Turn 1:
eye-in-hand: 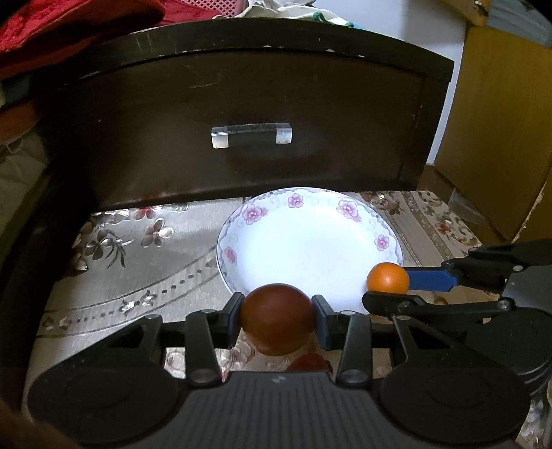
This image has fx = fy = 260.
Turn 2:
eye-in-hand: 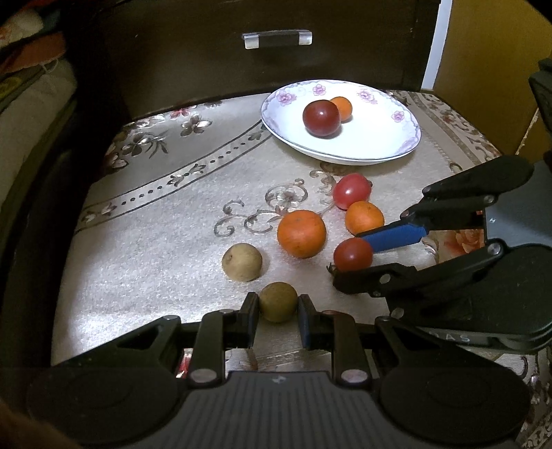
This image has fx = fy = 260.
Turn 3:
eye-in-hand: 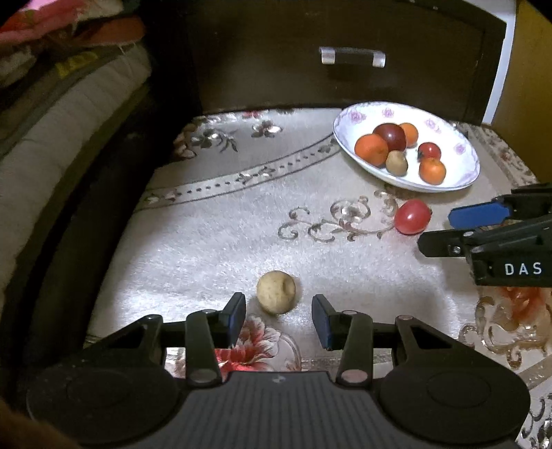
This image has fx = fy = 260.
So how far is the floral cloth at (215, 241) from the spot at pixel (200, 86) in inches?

9.9

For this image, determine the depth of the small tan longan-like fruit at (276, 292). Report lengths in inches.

6.2

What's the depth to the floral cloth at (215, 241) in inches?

8.4

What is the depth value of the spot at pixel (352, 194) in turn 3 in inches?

9.5

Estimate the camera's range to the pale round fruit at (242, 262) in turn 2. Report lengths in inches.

6.4

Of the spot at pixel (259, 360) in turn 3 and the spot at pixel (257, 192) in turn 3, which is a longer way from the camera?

spot at pixel (257, 192) in turn 3

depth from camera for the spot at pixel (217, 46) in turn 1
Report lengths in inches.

7.7

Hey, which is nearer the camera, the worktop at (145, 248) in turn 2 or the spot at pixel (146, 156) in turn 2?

worktop at (145, 248) in turn 2

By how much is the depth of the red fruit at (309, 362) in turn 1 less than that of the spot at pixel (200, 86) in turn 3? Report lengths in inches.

5.6

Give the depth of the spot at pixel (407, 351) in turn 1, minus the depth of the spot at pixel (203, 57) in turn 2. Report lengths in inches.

-7.8

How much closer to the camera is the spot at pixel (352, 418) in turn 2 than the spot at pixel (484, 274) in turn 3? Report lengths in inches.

2.5

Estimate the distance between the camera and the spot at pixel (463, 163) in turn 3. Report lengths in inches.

9.3

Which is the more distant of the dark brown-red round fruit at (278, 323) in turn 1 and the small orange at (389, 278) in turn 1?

small orange

